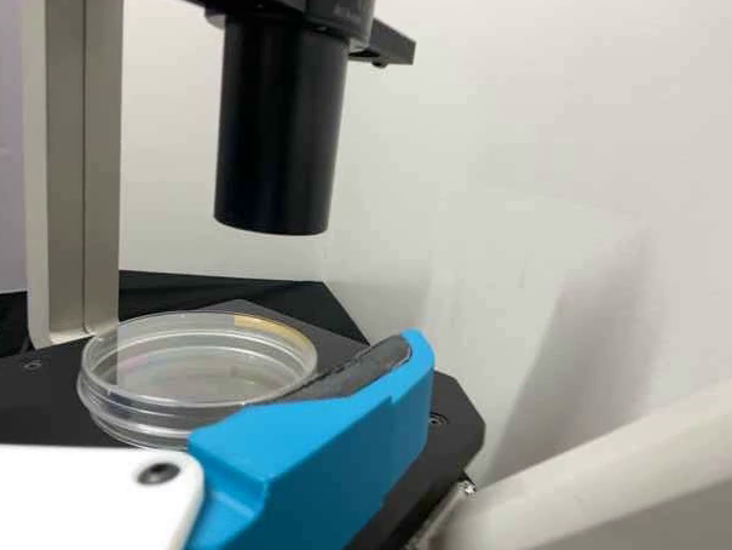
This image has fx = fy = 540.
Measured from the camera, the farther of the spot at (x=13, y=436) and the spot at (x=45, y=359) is the spot at (x=45, y=359).
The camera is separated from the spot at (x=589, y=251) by 36.0cm.
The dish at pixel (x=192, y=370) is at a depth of 22.3cm.
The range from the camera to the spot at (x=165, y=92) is 69.1cm.
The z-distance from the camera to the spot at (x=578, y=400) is 36.6cm.
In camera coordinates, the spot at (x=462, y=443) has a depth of 20.5cm.
